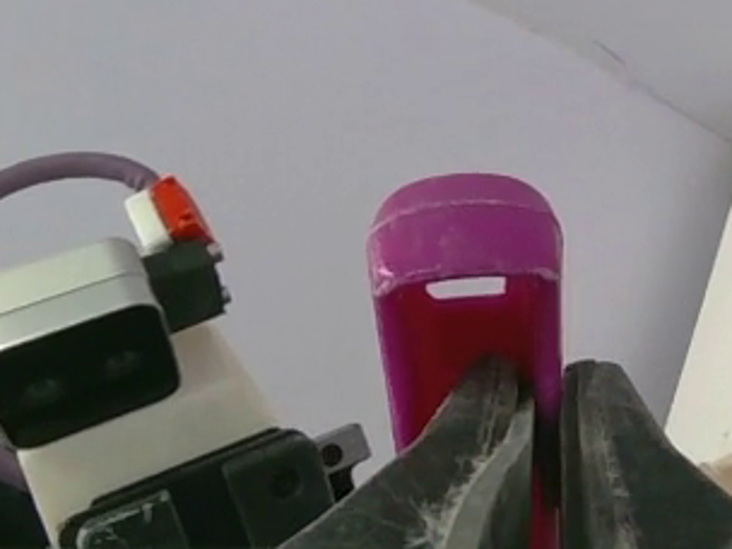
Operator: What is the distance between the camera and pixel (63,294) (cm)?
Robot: 25.1cm
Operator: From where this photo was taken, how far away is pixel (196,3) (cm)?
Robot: 98.0cm
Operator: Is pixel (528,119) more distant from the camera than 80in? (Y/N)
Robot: N
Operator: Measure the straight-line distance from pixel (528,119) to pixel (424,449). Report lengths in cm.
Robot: 94.9cm
